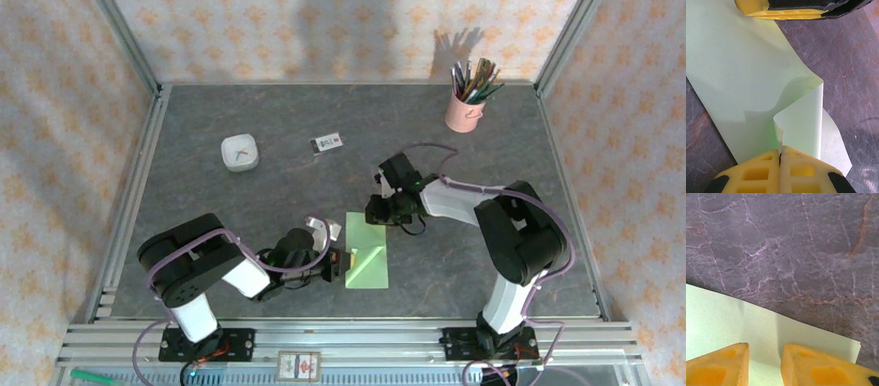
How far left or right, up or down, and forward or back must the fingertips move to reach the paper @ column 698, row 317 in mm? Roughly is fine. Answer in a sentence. Your fingertips get to the paper @ column 698, row 317 if you move the hand 34 millimeters to the left, 5 millimeters up and 18 millimeters forward.
